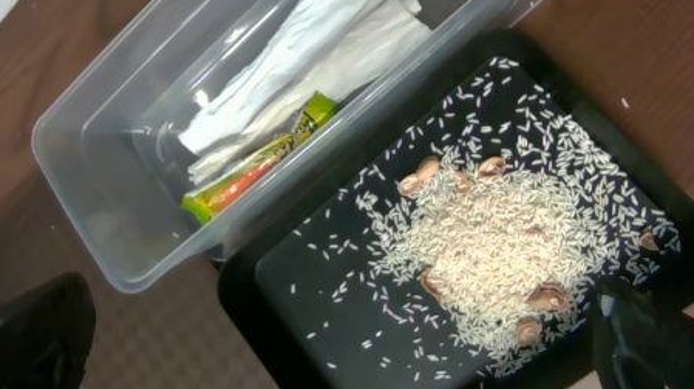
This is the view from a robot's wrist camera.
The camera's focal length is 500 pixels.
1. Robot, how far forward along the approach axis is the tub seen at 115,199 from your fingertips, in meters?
About 0.220 m
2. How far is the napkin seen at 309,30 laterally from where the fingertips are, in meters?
Left: 0.019 m
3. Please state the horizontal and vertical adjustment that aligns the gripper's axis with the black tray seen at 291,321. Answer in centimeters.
Left: 3.3 cm / down: 21.0 cm
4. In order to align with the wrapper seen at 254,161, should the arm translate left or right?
Left
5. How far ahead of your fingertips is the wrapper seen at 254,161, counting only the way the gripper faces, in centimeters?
About 24.6 cm
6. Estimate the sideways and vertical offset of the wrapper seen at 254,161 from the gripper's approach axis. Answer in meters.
Left: 0.058 m / down: 0.094 m
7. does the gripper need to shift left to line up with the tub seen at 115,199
Yep
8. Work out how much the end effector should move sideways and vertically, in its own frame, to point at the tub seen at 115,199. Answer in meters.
Left: 0.151 m / down: 0.111 m
